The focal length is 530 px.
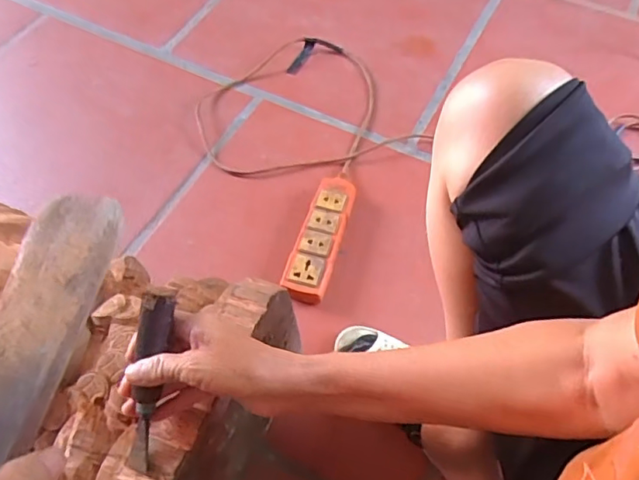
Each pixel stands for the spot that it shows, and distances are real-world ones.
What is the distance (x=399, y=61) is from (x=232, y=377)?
2.641 ft

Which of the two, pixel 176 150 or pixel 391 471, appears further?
pixel 176 150

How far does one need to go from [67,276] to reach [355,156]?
60.7 centimetres

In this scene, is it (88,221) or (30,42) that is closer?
(88,221)

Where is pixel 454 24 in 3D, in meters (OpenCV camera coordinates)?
(0.270, -0.431, 1.063)

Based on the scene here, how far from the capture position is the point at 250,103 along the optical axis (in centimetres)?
95.0

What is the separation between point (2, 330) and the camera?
29.5cm

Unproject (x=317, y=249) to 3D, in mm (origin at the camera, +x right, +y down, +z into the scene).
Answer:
(-3, 14, 749)

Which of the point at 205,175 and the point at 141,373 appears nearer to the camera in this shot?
the point at 141,373

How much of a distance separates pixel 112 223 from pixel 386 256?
494mm

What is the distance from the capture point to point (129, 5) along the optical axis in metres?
1.183

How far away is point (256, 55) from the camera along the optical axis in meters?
1.036

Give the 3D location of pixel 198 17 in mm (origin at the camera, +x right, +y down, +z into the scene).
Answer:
(-243, -445, 1063)

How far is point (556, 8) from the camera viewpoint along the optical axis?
1.067 metres

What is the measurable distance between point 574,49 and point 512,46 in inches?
4.41

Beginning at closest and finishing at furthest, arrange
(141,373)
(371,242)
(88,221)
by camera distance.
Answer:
(88,221) → (141,373) → (371,242)

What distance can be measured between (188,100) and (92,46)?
0.241m

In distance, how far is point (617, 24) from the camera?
3.370 ft

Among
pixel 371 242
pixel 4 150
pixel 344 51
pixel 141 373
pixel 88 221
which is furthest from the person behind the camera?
pixel 344 51

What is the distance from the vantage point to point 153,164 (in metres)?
0.917

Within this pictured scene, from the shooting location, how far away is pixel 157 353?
410mm

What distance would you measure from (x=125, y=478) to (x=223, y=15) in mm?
909

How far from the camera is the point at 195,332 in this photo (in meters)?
0.412
